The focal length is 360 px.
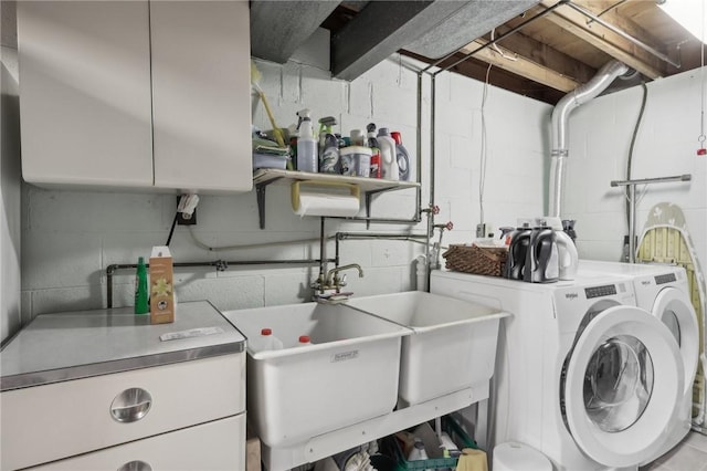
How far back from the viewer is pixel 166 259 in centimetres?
116

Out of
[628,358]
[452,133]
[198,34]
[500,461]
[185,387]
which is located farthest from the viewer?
[452,133]

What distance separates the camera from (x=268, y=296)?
1728 millimetres

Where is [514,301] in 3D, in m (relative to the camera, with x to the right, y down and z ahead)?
(0.74, 0.30, 1.64)

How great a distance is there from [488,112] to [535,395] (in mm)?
1877

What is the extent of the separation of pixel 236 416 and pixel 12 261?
34.4 inches

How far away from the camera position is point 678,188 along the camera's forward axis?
7.89 ft

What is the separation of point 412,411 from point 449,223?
1148 millimetres

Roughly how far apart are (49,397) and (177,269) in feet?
2.43

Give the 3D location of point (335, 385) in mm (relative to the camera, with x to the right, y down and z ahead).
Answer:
(-61, 499, 1189)

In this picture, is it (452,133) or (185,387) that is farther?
(452,133)

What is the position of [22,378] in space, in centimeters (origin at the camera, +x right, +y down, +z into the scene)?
(-73, 32, 79)

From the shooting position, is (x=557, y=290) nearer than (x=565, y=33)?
Yes

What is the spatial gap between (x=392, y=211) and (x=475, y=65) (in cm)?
129

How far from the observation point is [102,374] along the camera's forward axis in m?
0.86

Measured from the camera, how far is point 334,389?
1188 millimetres

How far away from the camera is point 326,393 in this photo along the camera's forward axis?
3.84ft

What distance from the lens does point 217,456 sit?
102 centimetres

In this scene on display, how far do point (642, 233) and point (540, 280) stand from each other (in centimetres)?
156

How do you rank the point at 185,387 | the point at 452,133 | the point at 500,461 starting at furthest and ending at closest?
the point at 452,133, the point at 500,461, the point at 185,387

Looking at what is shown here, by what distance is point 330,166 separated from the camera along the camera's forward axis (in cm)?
151

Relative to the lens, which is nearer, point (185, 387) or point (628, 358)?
point (185, 387)

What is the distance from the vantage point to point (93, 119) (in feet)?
3.47
